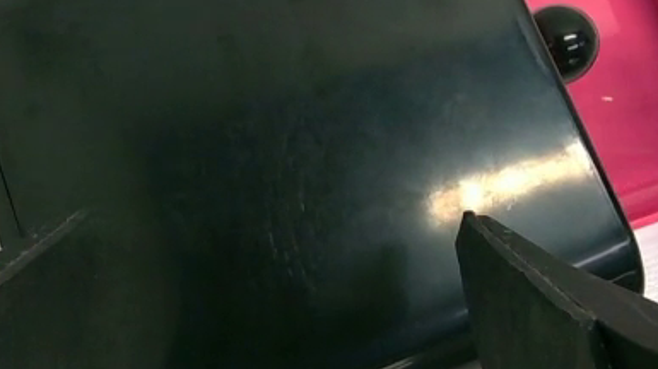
With a tolerance of 0.046 m, is the gripper pointed at the round black knob seen at (569, 36)? Answer yes or no. No
How deep is the round black knob seen at (569, 36) relative to the fingertips, in the gripper's pointing direction in m? Number only. 0.102
